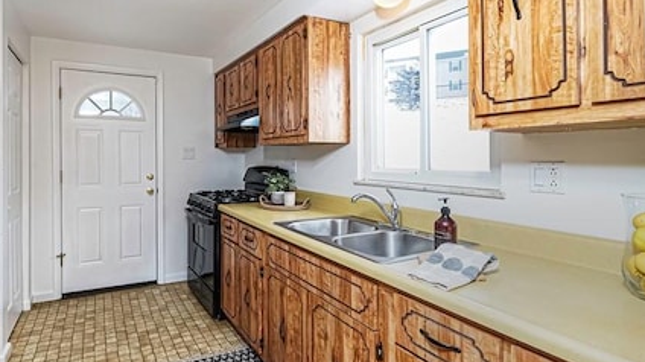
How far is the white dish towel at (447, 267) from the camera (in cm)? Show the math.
Edges: (407, 273), (498, 263)
Actual size ≈ 29.1 cm
Size in pixels = √((498 − 407)² + (273 − 263)²) = 92 px
Focal length ≈ 370 px
Depth = focal length × actual size ÷ size in pixels = 370 × 29.1 ÷ 92 = 117.0 cm
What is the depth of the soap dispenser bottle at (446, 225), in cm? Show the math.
Edges: (444, 197), (444, 243)
Actual size ≈ 20.3 cm
Size in pixels = 243 − 197 = 46 px
Depth = focal length × actual size ÷ size in pixels = 370 × 20.3 ÷ 46 = 163.3 cm
